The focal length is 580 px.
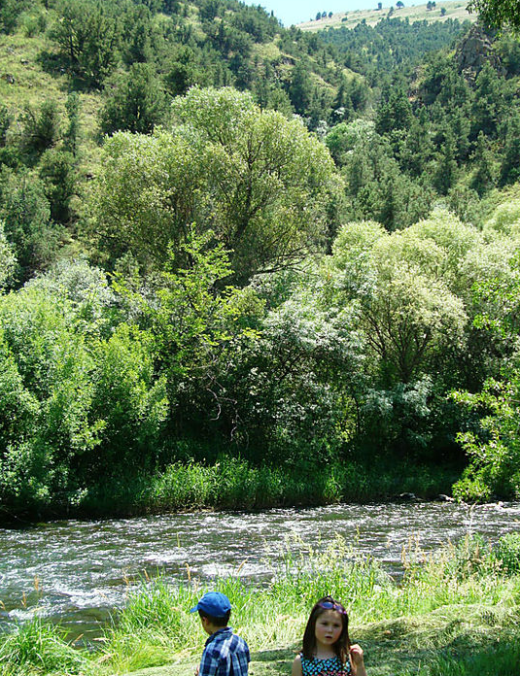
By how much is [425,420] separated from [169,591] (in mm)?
19822

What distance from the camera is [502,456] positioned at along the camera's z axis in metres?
9.69

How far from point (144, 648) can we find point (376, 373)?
72.5ft

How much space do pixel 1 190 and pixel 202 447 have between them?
119 feet

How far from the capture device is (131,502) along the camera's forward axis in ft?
65.1

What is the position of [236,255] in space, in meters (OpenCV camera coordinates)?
(-1.17, -4.10, 29.74)

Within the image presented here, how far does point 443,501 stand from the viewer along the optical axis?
22.4 m

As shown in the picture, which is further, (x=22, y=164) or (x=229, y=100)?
(x=22, y=164)

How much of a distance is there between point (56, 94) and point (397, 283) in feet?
195

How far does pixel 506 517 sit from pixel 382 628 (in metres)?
14.1

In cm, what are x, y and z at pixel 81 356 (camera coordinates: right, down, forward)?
(-626, 68, 2052)

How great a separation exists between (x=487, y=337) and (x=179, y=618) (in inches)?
911

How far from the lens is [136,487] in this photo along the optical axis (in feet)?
66.3

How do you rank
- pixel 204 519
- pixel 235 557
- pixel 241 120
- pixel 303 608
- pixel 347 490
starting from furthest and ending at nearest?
pixel 241 120 → pixel 347 490 → pixel 204 519 → pixel 235 557 → pixel 303 608

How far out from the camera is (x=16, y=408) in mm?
18857

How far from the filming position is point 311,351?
24483mm

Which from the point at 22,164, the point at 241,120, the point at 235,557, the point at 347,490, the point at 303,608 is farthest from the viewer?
the point at 22,164

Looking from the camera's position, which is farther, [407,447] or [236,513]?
[407,447]

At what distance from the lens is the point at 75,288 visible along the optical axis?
96.3ft

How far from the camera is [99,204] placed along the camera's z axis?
2844 centimetres

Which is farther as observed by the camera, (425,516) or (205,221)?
(205,221)

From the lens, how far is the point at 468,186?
2563 inches

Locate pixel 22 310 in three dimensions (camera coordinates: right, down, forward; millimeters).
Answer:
(-8305, -947, 20637)
